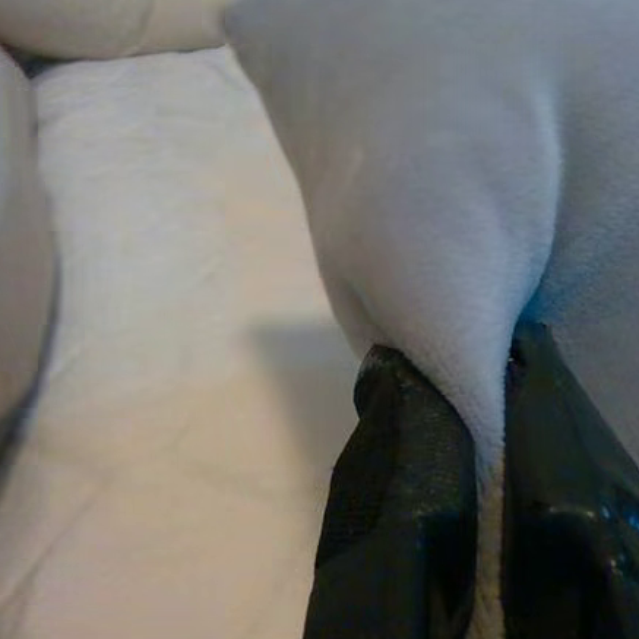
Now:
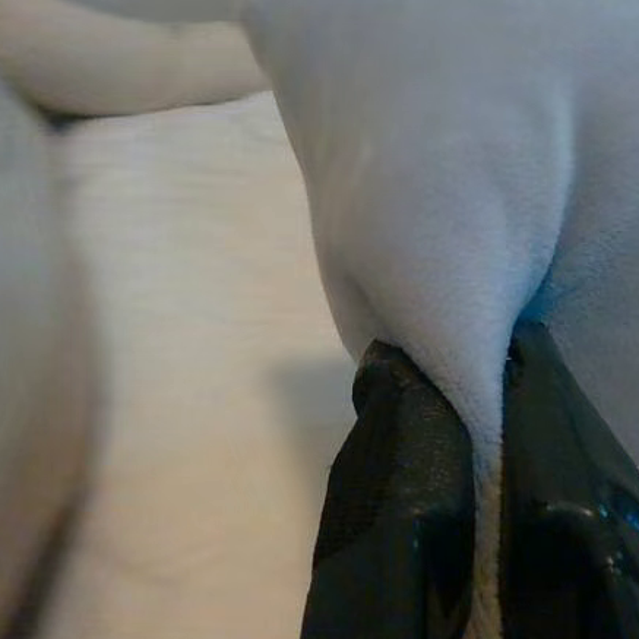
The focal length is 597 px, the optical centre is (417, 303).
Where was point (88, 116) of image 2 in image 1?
[61, 60]
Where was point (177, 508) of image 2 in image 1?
[121, 410]
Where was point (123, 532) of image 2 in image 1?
[68, 429]
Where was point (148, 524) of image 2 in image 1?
[92, 423]
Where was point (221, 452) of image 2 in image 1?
[167, 364]
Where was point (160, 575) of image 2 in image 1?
[99, 465]
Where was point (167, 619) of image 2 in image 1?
[103, 501]
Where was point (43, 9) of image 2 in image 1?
out of view
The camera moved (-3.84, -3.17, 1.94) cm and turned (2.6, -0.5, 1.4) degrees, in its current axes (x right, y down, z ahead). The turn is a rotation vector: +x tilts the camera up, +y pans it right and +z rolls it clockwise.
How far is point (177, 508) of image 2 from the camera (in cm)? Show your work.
Match in image 1: (121, 410)
Lens distortion: small
Corrected for the turn = (121, 410) rotated by (-2.6, 0.5, -1.4) degrees = (128, 445)
Disparity in y = 445 − 508 = -63 px
Pixels from centre = 445 − 303 = 142 px
Depth = (focal length × move down − pixels from centre × move ahead) / disparity = (597 × (-3.17) − 142 × 1.94) / (-63) = (-1892.49 − 275.48) / (-63) = -2167.97 / (-63) = 34.4 cm
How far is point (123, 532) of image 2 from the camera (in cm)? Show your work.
Match in image 1: (68, 429)
Lens distortion: small
Corrected for the turn = (68, 429) rotated by (-2.6, 0.5, -1.4) degrees = (75, 465)
Disparity in y = 465 − 532 = -67 px
Pixels from centre = 465 − 303 = 162 px
Depth = (focal length × move down − pixels from centre × move ahead) / disparity = (597 × (-3.17) − 162 × 1.94) / (-67) = (-1892.49 − 314.28) / (-67) = -2206.77 / (-67) = 32.9 cm
